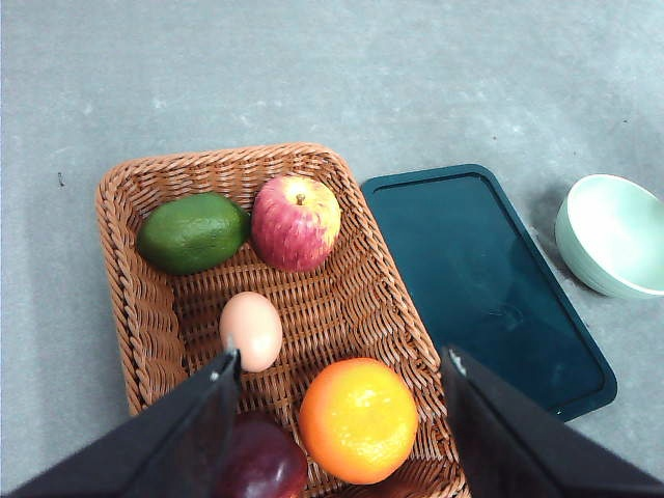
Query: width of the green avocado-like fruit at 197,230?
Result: About 5.5 centimetres.
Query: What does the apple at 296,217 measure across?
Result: About 6.7 centimetres.
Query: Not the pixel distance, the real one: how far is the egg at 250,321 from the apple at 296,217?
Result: About 8.2 centimetres.
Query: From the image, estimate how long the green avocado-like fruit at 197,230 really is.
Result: About 8.5 centimetres.
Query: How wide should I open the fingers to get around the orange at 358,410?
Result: About 7.5 centimetres.
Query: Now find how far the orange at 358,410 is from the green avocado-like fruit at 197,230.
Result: About 17.0 centimetres.
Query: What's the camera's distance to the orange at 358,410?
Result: About 29.6 centimetres.
